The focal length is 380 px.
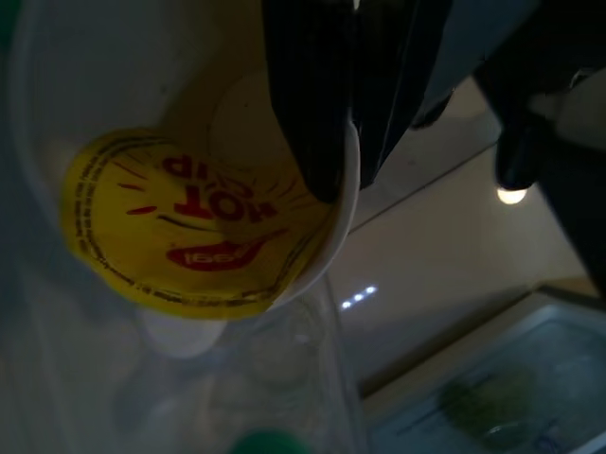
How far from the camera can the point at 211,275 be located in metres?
0.10

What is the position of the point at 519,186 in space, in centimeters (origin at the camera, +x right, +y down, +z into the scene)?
(38.1, -8.5, 65.2)

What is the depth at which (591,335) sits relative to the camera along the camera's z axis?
518mm

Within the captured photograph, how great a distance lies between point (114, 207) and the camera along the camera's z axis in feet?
0.36

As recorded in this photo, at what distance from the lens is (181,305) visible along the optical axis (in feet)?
0.29

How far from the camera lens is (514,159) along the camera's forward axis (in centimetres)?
64.5

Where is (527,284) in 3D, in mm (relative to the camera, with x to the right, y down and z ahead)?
(405, 88, 667)

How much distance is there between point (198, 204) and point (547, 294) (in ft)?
2.17

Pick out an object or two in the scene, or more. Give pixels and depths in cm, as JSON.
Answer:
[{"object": "yellow-lidded noodle cup", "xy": [199, 227], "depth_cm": 12.0}]

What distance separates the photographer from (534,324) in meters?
0.58

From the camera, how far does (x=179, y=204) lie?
123 mm

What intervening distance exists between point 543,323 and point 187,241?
639 mm

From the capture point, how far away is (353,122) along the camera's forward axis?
0.07 metres

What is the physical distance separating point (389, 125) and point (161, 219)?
7.7 centimetres

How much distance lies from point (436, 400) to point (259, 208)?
22.18 inches
